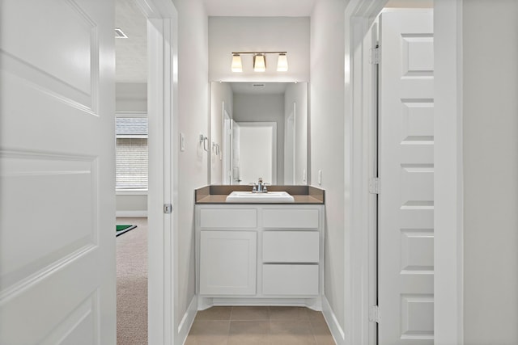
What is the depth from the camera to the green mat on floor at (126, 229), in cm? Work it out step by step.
Edge pixels: (115, 227), (137, 227)
Actual size across the line of sight ≈ 36.1 cm
Size in pixels = 137 − 115 = 22 px
Focal length ≈ 340 px
Depth = focal length × actual size / size in pixels = 340 × 36.1 / 22 = 557.9 cm
